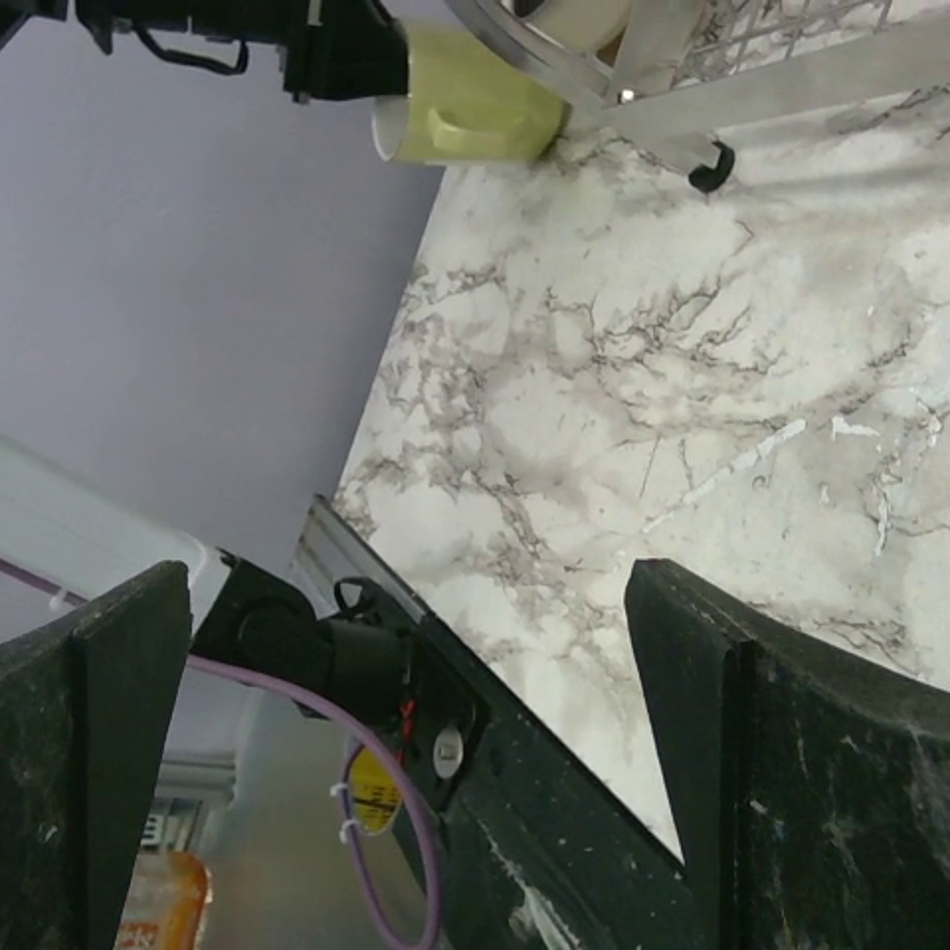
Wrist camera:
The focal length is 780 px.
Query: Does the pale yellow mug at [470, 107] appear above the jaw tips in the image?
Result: Yes
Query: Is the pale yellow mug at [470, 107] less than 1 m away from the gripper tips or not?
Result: Yes
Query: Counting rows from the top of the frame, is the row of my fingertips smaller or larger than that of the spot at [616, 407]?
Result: Larger
